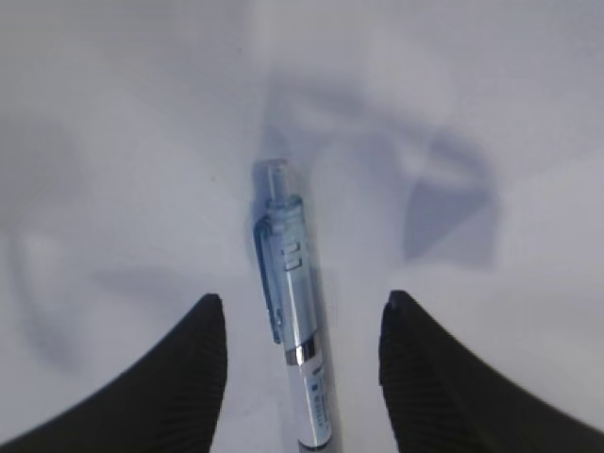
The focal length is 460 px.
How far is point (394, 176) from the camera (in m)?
0.13
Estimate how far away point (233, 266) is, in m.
0.14
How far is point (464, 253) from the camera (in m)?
0.13
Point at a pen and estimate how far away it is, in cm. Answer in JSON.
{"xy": [279, 233], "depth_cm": 12.9}
